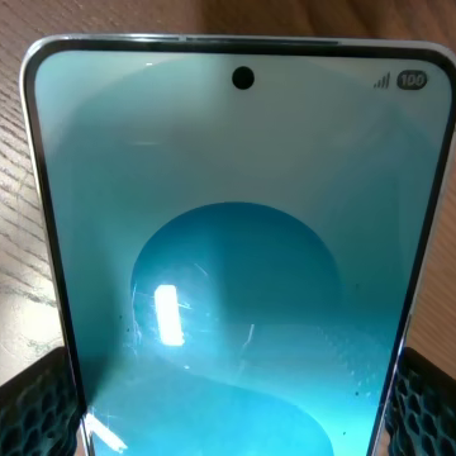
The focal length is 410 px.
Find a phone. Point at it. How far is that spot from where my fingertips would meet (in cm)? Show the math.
Where the fingertips would meet: pixel (223, 374), depth ≈ 9.5 cm
Phone: pixel (242, 153), depth ≈ 7.0 cm
Forward = object depth − fingertip depth = 7.0 − 9.5 = -2.5 cm
Right of the fingertips ≈ 0.4 cm
Down from the fingertips ≈ -4.6 cm
Total distance = √(forward² + right² + down²) = √((-2.5)² + 0.4² + (-4.6)²) = 5.3 cm
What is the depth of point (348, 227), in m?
0.075
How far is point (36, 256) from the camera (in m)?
0.205
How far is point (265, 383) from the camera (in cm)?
9.0
